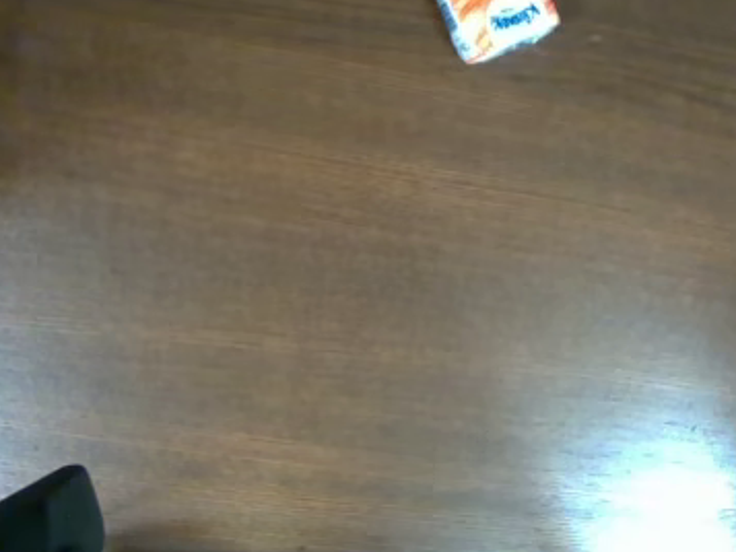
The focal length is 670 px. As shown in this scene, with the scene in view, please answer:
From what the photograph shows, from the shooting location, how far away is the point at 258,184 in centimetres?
37.3

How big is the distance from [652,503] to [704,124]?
0.240m

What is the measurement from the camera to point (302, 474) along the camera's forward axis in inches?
15.69

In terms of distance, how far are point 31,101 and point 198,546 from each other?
0.858 ft

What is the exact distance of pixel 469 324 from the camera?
39.1 cm

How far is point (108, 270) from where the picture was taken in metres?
0.375

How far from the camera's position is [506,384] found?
0.397 meters

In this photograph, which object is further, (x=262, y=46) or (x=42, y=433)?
(x=42, y=433)

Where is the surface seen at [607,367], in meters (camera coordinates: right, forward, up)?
(0.147, 0.400, -0.056)

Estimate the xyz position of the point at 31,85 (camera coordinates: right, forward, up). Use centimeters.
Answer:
(-17.2, 35.9, 9.8)

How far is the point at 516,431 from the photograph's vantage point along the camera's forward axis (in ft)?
1.320

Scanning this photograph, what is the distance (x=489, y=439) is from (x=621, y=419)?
85 mm

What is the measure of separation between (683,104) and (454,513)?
28.3cm

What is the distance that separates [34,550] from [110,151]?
0.312m

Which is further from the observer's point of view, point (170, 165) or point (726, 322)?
point (726, 322)

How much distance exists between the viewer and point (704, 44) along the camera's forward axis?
37.4 centimetres

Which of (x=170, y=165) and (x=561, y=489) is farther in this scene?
(x=561, y=489)

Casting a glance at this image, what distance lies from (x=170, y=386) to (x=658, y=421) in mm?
294

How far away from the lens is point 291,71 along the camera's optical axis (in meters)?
0.364

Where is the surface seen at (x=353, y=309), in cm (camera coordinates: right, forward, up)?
(-0.7, 38.6, -1.9)

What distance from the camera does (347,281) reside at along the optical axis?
0.383 meters
